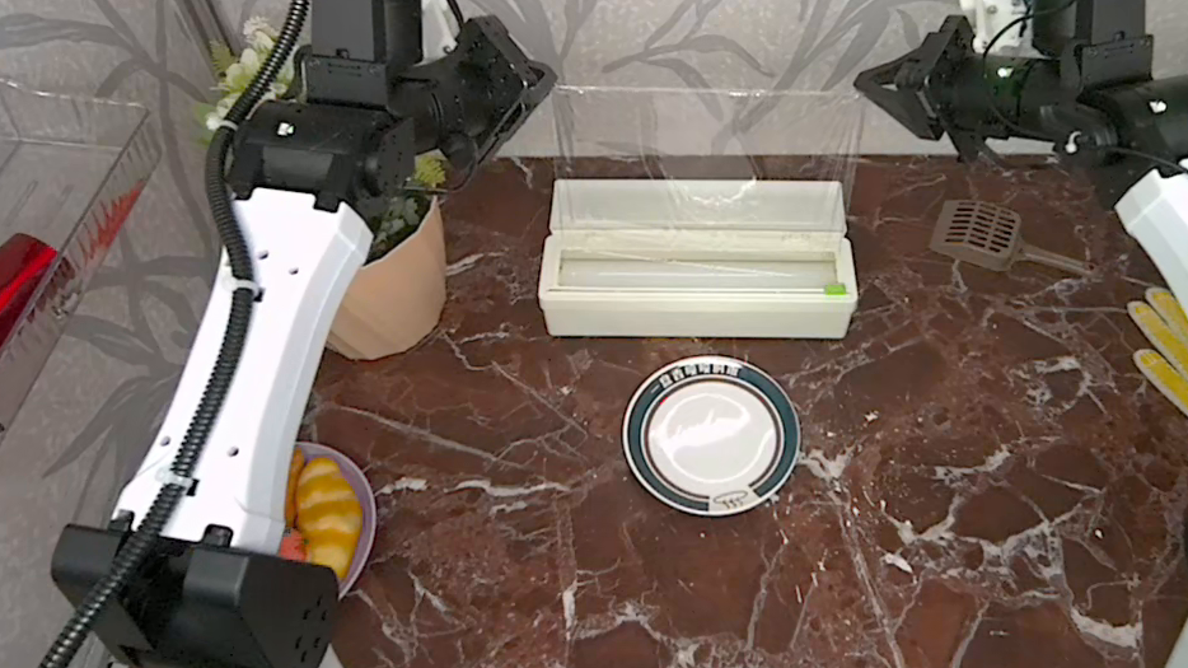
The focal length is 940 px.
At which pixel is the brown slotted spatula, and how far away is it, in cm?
(983, 233), 112.8 cm
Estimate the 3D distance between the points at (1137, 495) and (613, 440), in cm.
53.3
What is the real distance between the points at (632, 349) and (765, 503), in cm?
23.2
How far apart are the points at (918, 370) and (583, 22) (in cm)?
56.1
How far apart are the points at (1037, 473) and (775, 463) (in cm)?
26.8
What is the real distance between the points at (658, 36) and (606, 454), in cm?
49.8
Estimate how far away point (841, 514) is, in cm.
92.9
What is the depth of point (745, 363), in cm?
102.0
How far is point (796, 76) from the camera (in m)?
1.18
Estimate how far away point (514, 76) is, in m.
0.64
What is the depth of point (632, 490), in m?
0.94
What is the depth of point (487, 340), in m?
1.06
